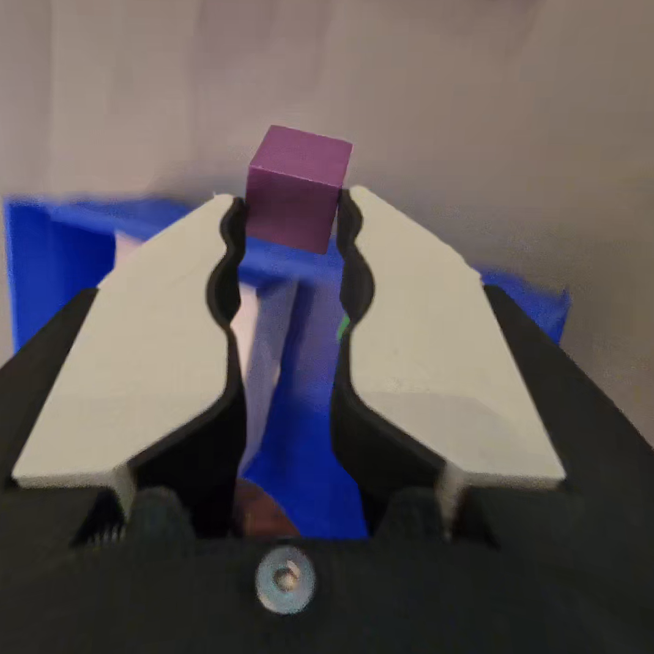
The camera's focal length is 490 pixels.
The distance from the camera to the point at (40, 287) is 11.7 inches.
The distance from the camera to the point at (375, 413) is 2.9 inches.
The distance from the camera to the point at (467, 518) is 2.7 inches.
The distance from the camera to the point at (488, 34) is 9.2 inches.
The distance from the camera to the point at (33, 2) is 12.3 inches.
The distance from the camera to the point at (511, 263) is 11.0 inches.
